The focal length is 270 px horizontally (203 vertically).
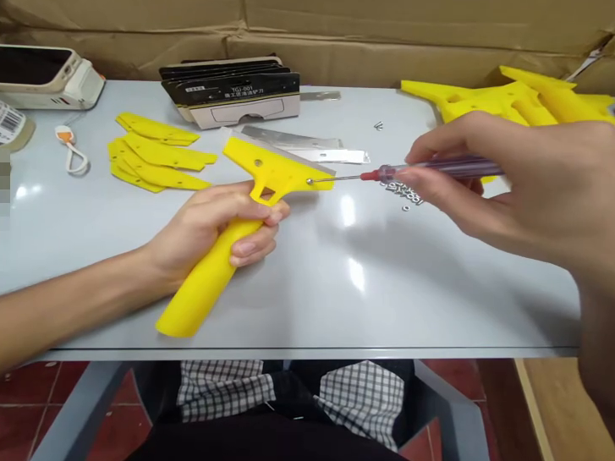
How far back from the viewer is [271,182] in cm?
20.3

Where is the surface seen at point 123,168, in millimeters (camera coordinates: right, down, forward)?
(-190, -85, 268)

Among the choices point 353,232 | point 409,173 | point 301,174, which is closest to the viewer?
point 409,173

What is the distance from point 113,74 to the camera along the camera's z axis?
1.026ft

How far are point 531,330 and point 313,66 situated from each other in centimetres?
42.1

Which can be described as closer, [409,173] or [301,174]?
[409,173]

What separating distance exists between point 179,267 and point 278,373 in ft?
1.37

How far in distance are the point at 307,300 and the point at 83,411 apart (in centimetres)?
39.2

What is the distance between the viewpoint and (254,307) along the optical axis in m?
0.23

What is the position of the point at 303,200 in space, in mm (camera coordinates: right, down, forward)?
(-5, -41, 266)

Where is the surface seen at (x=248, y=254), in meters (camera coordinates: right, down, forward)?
(-0.041, 0.021, 0.186)

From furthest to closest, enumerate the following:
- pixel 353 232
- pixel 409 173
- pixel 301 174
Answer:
pixel 353 232 → pixel 301 174 → pixel 409 173

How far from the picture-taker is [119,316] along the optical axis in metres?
0.21

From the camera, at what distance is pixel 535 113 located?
29.1cm

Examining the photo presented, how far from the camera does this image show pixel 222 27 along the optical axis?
10.46 inches

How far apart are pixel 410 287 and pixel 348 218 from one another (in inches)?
3.87

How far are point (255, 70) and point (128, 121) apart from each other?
166mm

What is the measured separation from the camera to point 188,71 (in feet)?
0.76

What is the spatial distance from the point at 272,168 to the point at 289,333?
0.18 meters

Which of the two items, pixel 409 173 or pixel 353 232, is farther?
pixel 353 232

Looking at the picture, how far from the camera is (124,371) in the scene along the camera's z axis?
0.42 m

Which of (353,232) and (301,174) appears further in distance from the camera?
(353,232)

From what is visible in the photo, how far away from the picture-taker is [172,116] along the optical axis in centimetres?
29.5
